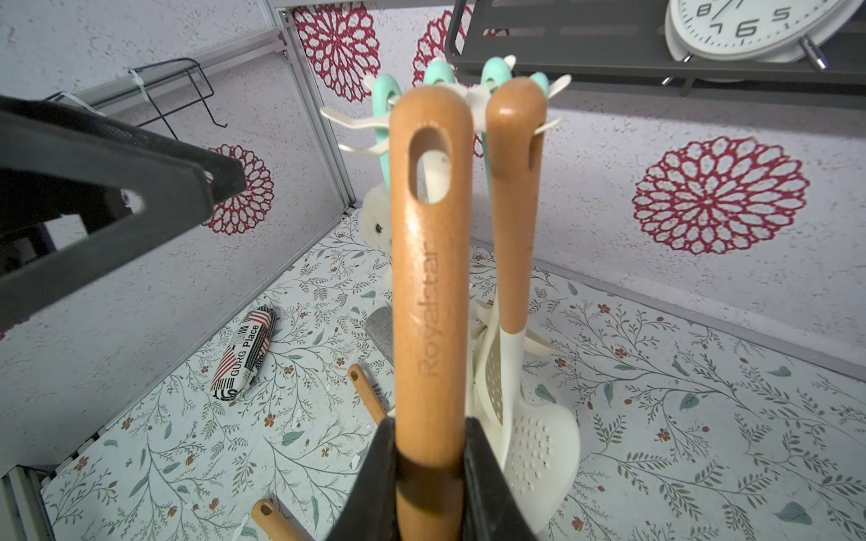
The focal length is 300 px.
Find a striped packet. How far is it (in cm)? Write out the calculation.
Pixel: (239, 367)
Opposite edges: (228, 345), (262, 362)
Apparent size = √((262 − 228)² + (362 − 345)²) = 38 px
Actual size ≈ 6.3 cm
Distance from the camera = focal length × actual size / apparent size = 300 × 6.3 / 38 = 49.7 cm
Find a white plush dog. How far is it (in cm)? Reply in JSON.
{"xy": [374, 220], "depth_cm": 44.9}
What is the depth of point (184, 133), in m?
0.525
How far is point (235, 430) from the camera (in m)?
0.464
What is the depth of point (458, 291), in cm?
8.3
